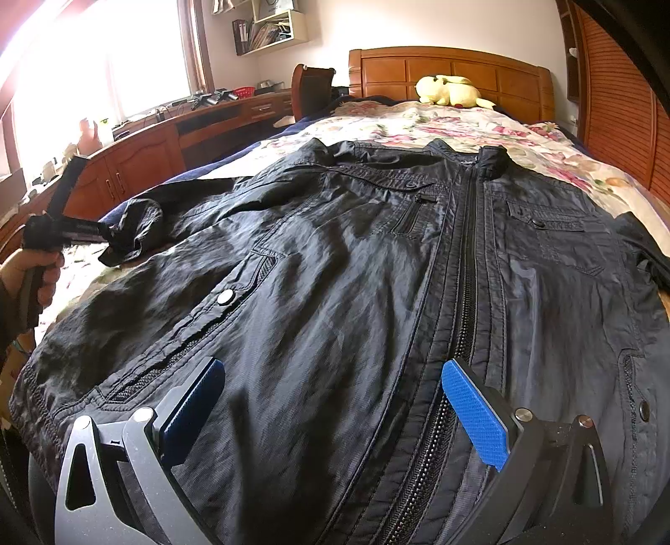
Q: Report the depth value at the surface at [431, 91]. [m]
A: 1.061 m.
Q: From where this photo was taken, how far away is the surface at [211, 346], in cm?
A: 12.7 cm.
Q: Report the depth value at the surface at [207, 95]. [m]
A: 1.122 m.
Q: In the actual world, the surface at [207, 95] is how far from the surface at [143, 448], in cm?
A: 176.4 cm.
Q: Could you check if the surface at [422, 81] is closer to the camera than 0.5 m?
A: No.
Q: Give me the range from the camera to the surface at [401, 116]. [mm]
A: 1044 mm.
